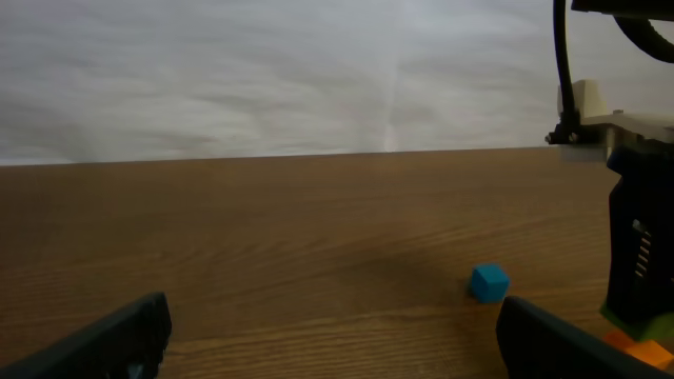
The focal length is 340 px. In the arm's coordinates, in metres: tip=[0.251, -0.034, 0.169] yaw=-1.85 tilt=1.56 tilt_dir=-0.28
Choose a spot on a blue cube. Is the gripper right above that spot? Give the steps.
Blue cube: at (487, 283)
Where the gripper would land: below the picture
Gap right in the picture ≈ 0.151 m
Gap up in the picture ≈ 0.194 m
Picture right, in the arm's axes = (cos(yaw), sin(yaw)) = (cos(-1.85), sin(-1.85)) = (-0.276, -0.961)
Picture up, in the arm's axes = (-sin(yaw), cos(yaw)) = (0.961, -0.276)
Move = gap right × picture right + gap up × picture up = 0.151 × (-0.276, -0.961) + 0.194 × (0.961, -0.276) = (0.145, -0.199) m
New position = tip + move = (0.251, -0.034) + (0.145, -0.199) = (0.396, -0.233) m
Distance to move = √(0.145² + (-0.199)²) = 0.246 m
Lined up (within 0.02 m)? 0.246 ≥ 0.02, so no
